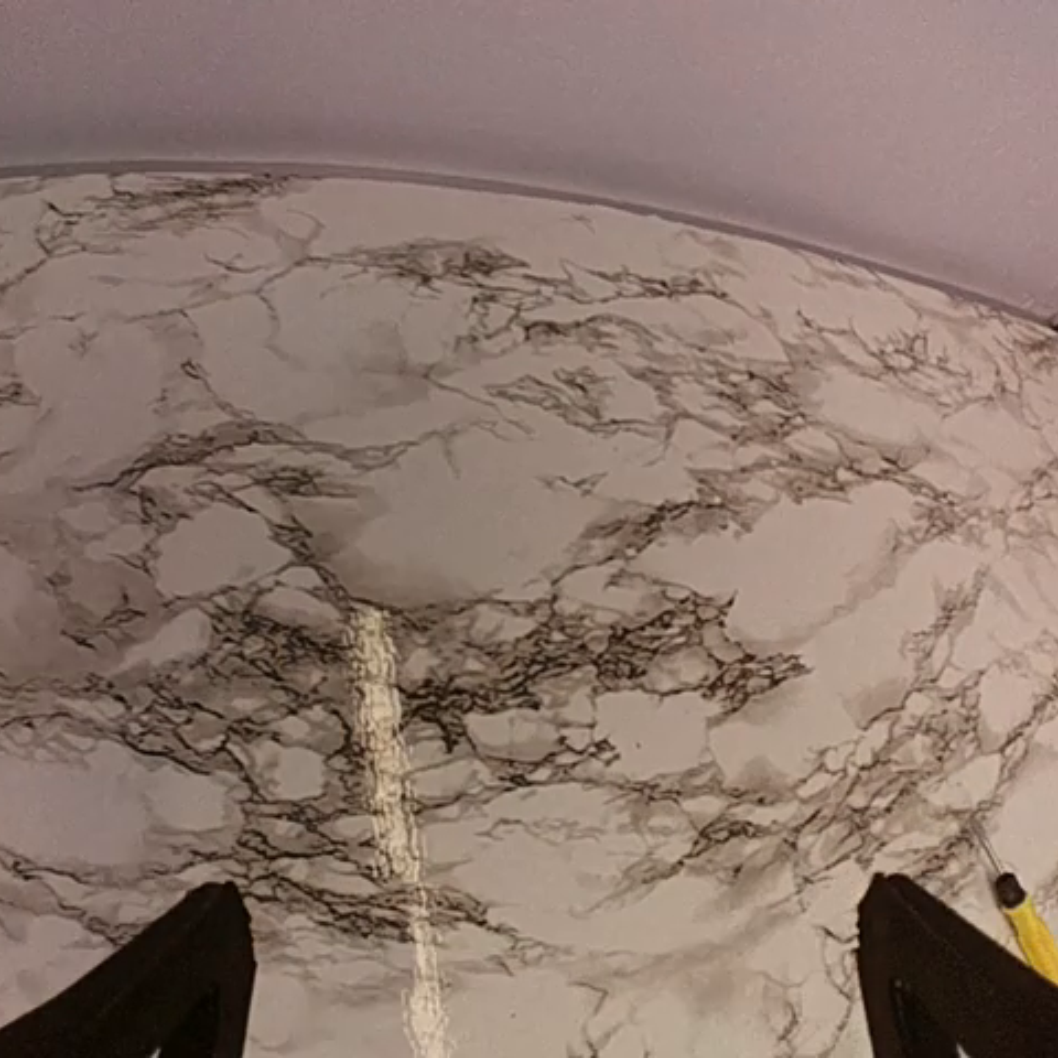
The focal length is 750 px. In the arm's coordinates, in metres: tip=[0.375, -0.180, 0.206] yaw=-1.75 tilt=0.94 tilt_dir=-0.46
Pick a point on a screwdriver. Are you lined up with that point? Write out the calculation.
Screwdriver: at (1030, 931)
Where the gripper would land if lowered straight down: (375, 902)
Offset right in the image ~ 0.368 m
Offset up in the image ~ -0.050 m
Image right, in the arm's axes = (cos(yaw), sin(yaw)) = (cos(-1.75), sin(-1.75)) = (-0.178, -0.984)
Image up, in the arm's axes = (-sin(yaw), cos(yaw)) = (0.984, -0.178)
Move = offset right * image right + offset up * image up = 0.368 * (-0.178, -0.984) + (-0.050) * (0.984, -0.178) = (-0.115, -0.353) m
New position = tip + move = (0.375, -0.180) + (-0.115, -0.353) = (0.260, -0.533) m
Distance to move = sqrt((-0.115)**2 + (-0.353)**2) = 0.371 m
Lined up (within 0.02 m)? 0.371 >= 0.02, so no
